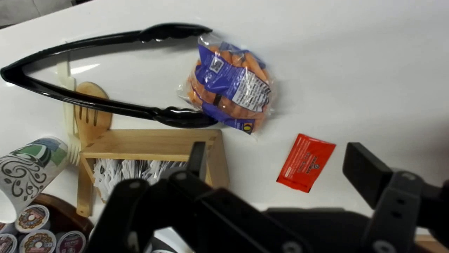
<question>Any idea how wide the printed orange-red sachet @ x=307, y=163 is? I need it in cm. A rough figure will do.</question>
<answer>5</answer>
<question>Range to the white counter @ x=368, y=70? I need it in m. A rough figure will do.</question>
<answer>0.25</answer>
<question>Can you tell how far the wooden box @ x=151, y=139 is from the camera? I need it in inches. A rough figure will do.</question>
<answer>13</answer>
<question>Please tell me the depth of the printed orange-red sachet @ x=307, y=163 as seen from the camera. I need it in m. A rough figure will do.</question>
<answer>0.32</answer>
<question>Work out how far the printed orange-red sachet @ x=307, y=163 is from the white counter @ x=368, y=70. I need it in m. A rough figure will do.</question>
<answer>0.13</answer>
